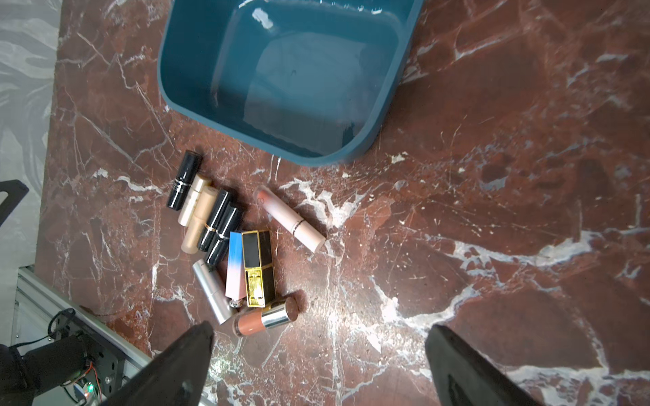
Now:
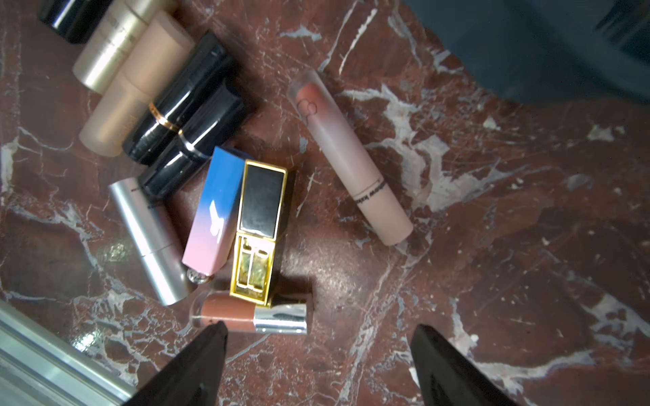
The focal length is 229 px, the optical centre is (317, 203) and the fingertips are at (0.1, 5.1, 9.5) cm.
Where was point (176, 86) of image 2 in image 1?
[213, 212]
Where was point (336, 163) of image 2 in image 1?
[279, 219]
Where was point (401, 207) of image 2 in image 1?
[316, 230]
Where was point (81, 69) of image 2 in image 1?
[180, 219]
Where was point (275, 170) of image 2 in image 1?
[253, 232]
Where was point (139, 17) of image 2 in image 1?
[198, 192]
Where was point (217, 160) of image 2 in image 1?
[232, 238]
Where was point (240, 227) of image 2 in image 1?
[245, 266]
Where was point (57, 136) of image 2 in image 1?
[173, 253]
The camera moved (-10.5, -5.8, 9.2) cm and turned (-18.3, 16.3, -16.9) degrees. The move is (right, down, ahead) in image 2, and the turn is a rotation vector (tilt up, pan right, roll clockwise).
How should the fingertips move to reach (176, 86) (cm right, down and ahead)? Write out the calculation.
In image 1: (213, 212)
Lens distortion: small
Without the rotation = (213, 212) rotated by (18.3, -16.3, 16.9) degrees = (124, 80)
Shift in x = 124 - 176 = -52 px
Pixels from centre = 124 - 317 = -193 px
Depth = (focal length * move right - pixels from centre * move ahead) / shift = (229 * (-10.5) - (-193) * 9.2) / (-52) = (-2404.5 - (-1775.6)) / (-52) = -628.9 / (-52) = 12.1 cm
Right of the camera ≈ -7.4 cm
Down from the camera ≈ -5.8 cm
Offset = (right, down, depth) - fingertips = (-7.4, -5.8, 12.1) - (0.1, 5.1, 9.5) = (-7.5, -10.9, 2.6) cm
Would the fingertips close on that exact spot? no
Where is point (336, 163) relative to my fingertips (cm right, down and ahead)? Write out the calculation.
In image 1: (279, 219)
Lens distortion: small
Without the rotation = (279, 219) rotated by (18.3, -16.3, 16.9) degrees = (212, 119)
Shift in x = 212 - 336 = -124 px
Pixels from centre = 212 - 317 = -105 px
Depth = (focal length * move right - pixels from centre * move ahead) / shift = (229 * (-10.5) - (-105) * 9.2) / (-124) = (-2404.5 - (-966)) / (-124) = -1438.5 / (-124) = 11.6 cm
Right of the camera = (x - centre x) * depth / focal length = (336 - 317) * 11.6 / 229 = 1.0 cm
Down from the camera = (y - centre y) * depth / focal length = (163 - 203) * 11.6 / 229 = -2.0 cm
Offset = (right, down, depth) - fingertips = (1.0, -2.0, 11.6) - (0.1, 5.1, 9.5) = (0.9, -7.1, 2.1) cm
Would the fingertips close on that exact spot? no
